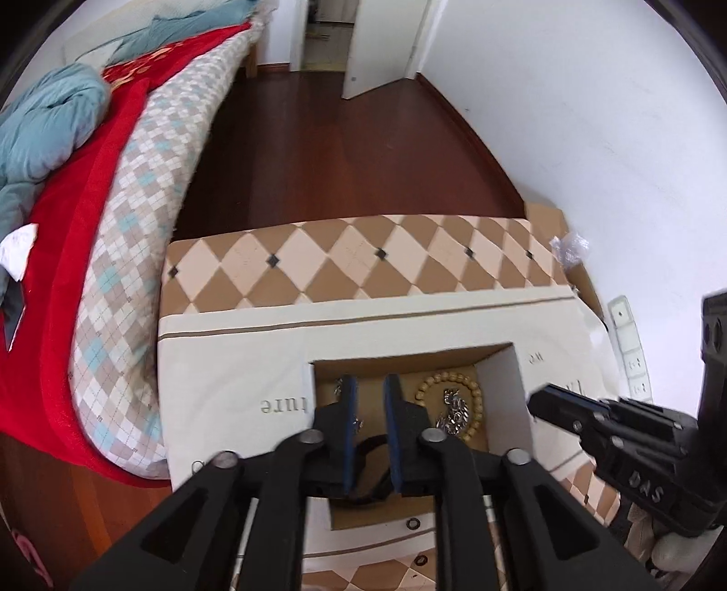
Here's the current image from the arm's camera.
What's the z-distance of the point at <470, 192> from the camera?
1.109 meters

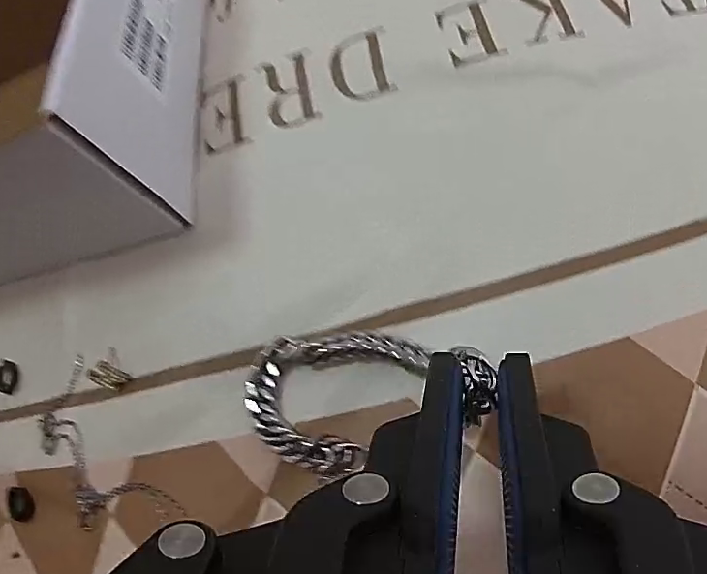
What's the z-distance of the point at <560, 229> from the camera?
0.158 meters

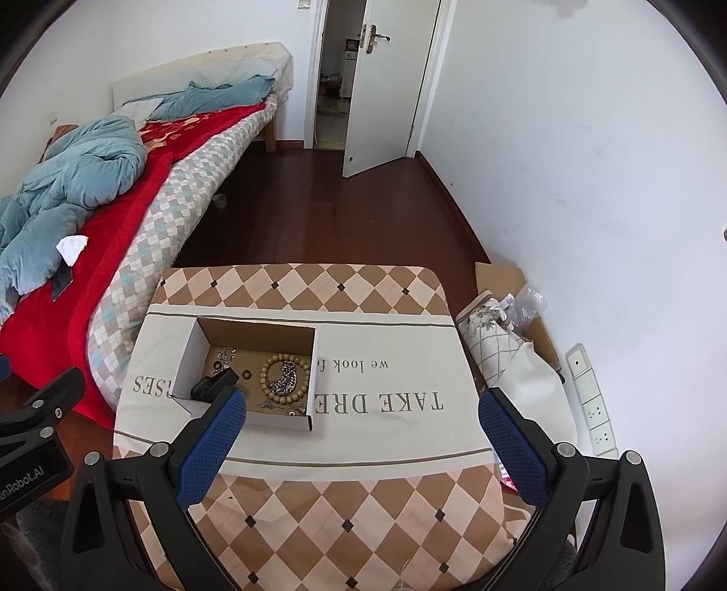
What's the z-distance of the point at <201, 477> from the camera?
0.066 meters

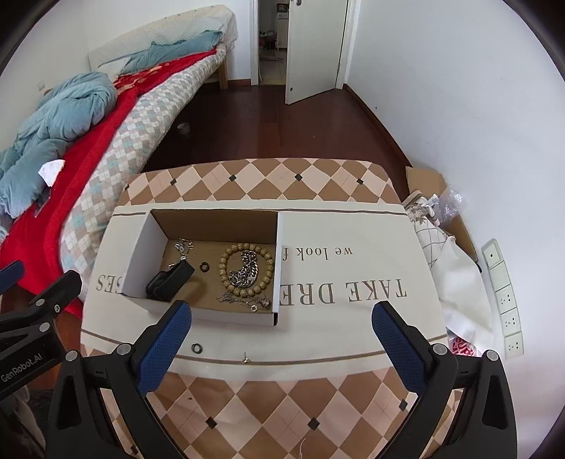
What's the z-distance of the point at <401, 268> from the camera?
0.299 meters

